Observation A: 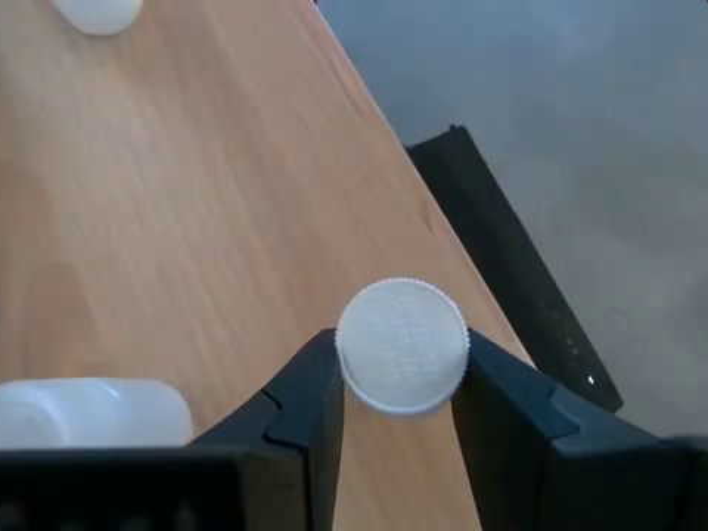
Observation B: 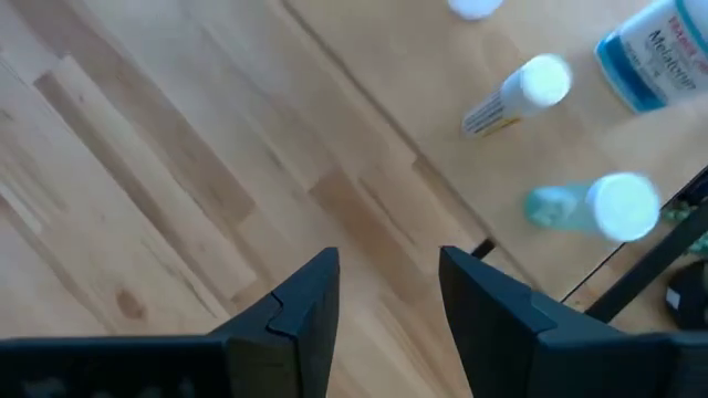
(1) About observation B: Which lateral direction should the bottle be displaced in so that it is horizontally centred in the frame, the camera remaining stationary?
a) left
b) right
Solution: a) left
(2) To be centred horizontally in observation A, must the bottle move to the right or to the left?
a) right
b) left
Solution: a) right
